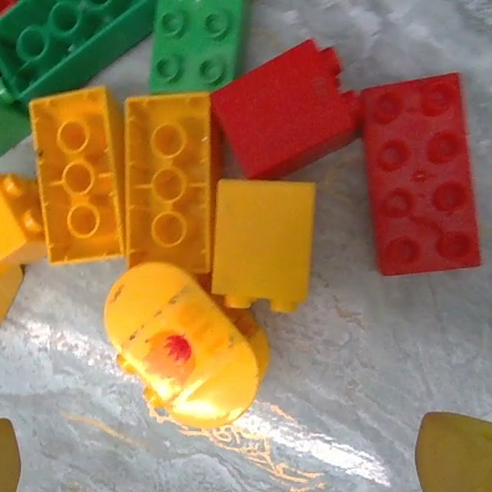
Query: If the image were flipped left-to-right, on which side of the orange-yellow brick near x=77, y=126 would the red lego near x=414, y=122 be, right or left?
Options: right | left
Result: left
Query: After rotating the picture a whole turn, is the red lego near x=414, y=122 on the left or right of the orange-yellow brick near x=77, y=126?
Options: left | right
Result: right
